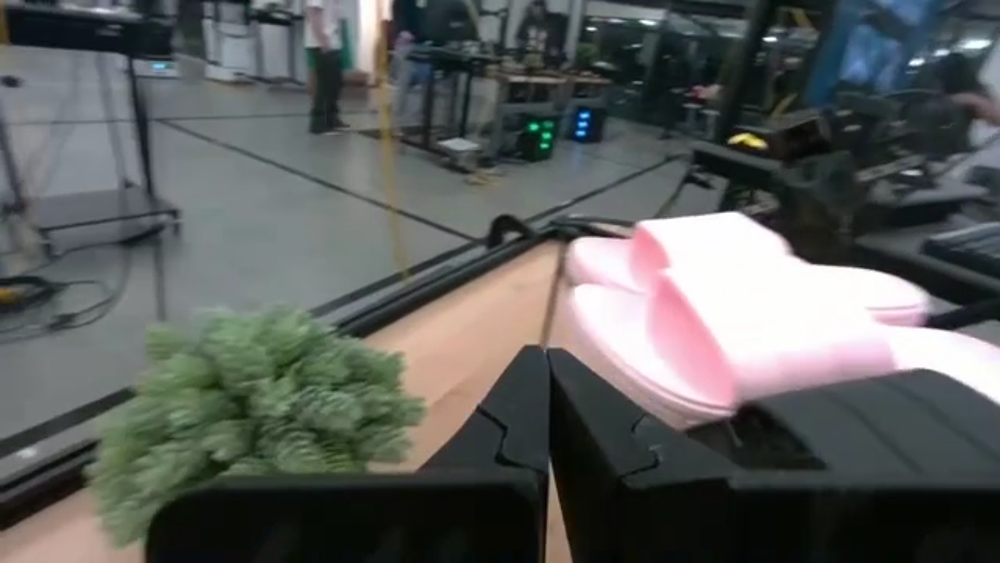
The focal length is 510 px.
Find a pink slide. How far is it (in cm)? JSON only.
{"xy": [721, 241], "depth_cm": 29.6}
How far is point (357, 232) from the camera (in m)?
2.890
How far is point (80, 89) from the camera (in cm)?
343.0
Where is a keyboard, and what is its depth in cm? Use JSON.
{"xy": [966, 247], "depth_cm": 89.1}
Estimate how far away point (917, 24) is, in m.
1.179
